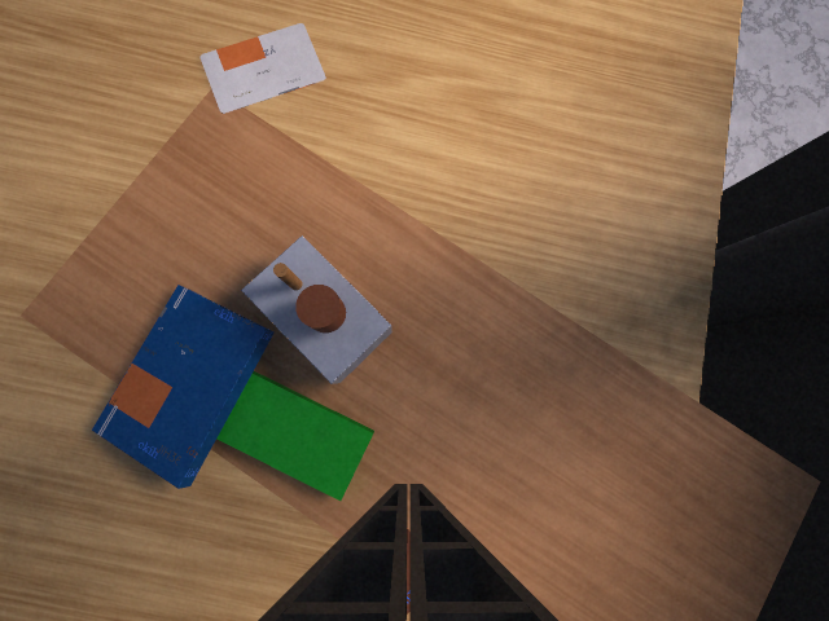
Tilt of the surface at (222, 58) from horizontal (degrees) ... 0
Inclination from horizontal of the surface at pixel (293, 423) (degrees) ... 0
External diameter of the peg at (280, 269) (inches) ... 0.3
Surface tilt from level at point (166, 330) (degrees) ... 14
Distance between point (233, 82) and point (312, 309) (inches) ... 8.6
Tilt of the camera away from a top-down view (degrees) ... 9
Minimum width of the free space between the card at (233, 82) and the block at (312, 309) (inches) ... 5.1
